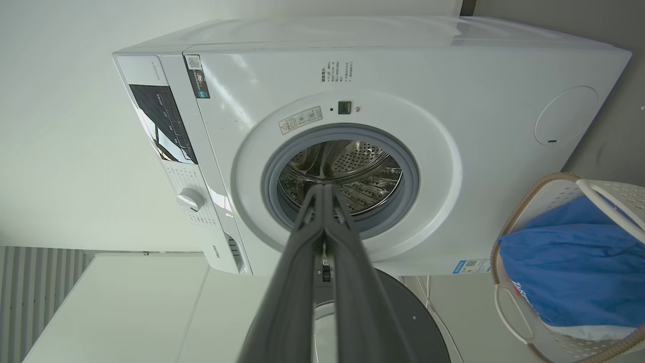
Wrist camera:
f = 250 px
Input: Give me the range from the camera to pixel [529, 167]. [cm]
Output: 49 centimeters.
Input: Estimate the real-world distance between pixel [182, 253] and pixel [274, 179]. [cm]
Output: 136 centimeters.
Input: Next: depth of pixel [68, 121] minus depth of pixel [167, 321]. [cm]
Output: -17 centimeters.
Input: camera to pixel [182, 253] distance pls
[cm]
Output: 154 centimeters.
